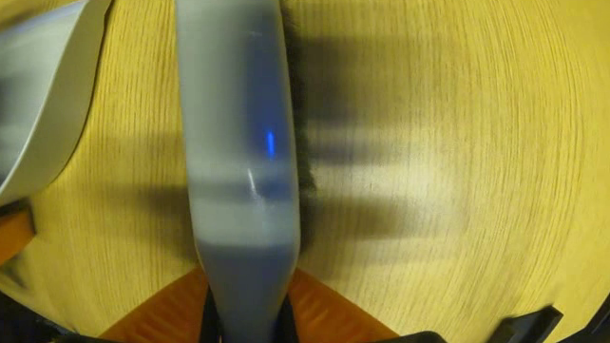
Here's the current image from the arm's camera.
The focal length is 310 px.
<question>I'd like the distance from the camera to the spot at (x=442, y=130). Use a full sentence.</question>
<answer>The spot at (x=442, y=130) has a depth from the camera of 12.9 centimetres.</answer>
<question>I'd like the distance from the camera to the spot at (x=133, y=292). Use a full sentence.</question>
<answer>The spot at (x=133, y=292) has a depth from the camera of 15.7 centimetres.</answer>
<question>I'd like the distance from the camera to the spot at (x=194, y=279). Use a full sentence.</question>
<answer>The spot at (x=194, y=279) has a depth from the camera of 12.1 centimetres.</answer>
